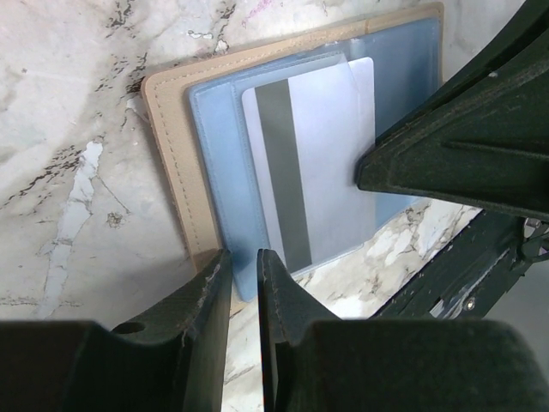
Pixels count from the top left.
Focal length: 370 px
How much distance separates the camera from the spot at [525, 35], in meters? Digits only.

0.135

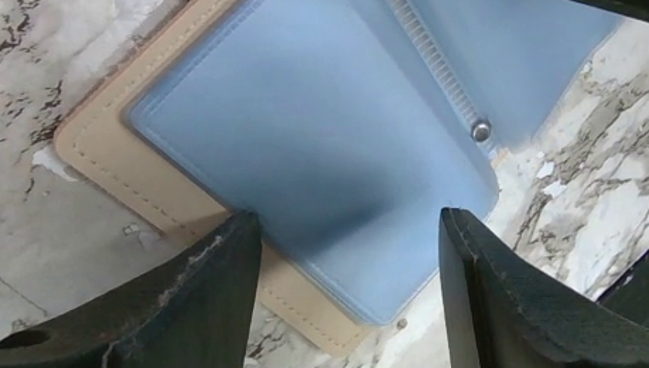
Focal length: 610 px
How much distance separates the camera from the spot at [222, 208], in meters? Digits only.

0.151

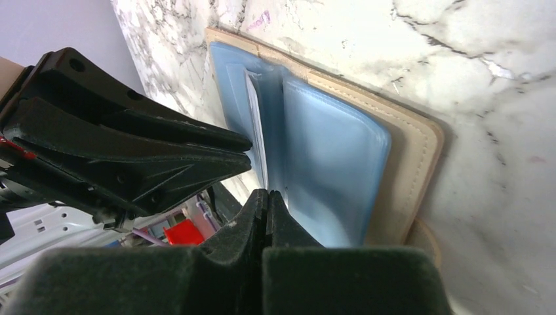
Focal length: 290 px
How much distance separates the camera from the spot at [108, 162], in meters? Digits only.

0.167

